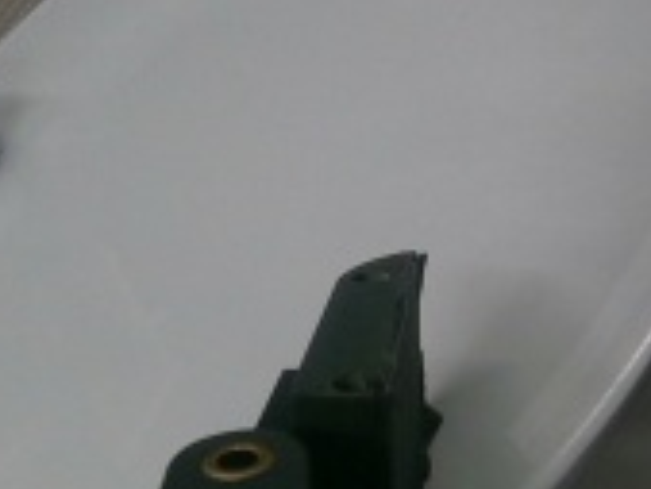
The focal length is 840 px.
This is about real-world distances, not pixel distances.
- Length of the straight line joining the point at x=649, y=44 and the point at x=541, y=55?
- 30 mm
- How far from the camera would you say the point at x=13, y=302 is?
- 209 mm
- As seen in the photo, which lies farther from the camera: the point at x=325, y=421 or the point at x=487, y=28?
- the point at x=487, y=28
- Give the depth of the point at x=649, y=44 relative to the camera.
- 126 mm
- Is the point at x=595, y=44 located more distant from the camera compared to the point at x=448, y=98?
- no
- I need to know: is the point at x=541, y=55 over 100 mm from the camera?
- yes
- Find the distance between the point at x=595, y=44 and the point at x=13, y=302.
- 144 mm
